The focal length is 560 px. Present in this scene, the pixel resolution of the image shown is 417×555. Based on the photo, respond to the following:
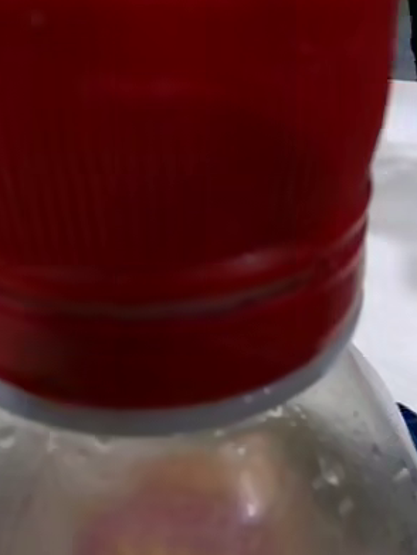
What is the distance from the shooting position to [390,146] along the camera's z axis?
21.13 inches

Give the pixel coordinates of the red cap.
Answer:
(134, 152)

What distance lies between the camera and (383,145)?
0.540 metres

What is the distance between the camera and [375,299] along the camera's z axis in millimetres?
344

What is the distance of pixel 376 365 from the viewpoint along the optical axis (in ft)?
0.975

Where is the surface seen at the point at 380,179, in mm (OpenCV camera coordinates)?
(147, -84, 481)

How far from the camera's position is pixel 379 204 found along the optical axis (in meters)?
0.443

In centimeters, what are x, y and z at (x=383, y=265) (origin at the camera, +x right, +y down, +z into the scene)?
(11.6, -0.8, 37.4)

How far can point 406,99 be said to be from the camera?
0.651 m

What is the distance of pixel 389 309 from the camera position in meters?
0.337

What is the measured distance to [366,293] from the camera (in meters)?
0.349
